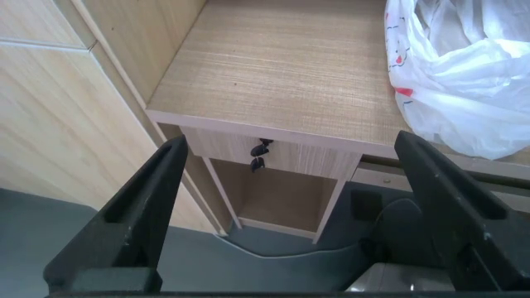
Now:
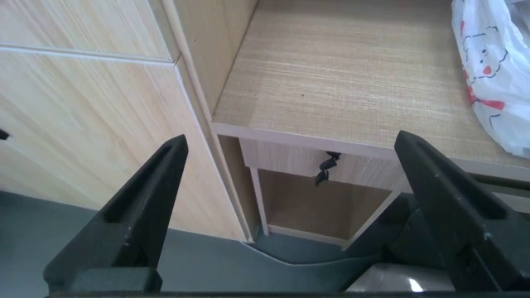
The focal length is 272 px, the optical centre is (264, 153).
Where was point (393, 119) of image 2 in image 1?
[317, 106]
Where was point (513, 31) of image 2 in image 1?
[414, 21]
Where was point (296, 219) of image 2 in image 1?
[266, 212]
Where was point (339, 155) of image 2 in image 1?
[270, 141]
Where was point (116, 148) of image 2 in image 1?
[67, 136]
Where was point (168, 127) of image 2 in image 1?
[105, 114]
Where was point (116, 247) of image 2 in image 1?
on the gripper
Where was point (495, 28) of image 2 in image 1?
[403, 19]
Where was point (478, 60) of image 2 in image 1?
[394, 50]
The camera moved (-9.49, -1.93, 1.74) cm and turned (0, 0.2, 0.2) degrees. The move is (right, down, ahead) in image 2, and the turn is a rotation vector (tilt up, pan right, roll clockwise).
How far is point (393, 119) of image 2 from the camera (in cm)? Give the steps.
Match in image 1: (317, 106)
Lens distortion: small
Without the rotation = (317, 106) rotated by (0, -0.2, -0.2) degrees = (316, 106)
Disparity in x = 316 - 393 = -77 px
Pixels from centre = 316 - 264 = 52 px
Depth = (focal length * move right - pixels from centre * move ahead) / disparity = (272 * (-9.49) - 52 * 1.74) / (-77) = (-2581.28 - 90.48) / (-77) = -2671.76 / (-77) = 34.7 cm
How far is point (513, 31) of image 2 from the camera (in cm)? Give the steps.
Match in image 1: (414, 21)
Lens distortion: small
Without the rotation = (414, 21) rotated by (0, -0.2, -0.2) degrees = (412, 21)
Disparity in x = 412 - 513 = -101 px
Pixels from centre = 412 - 264 = 148 px
Depth = (focal length * move right - pixels from centre * move ahead) / disparity = (272 * (-9.49) - 148 * 1.74) / (-101) = (-2581.28 - 257.52) / (-101) = -2838.8 / (-101) = 28.1 cm
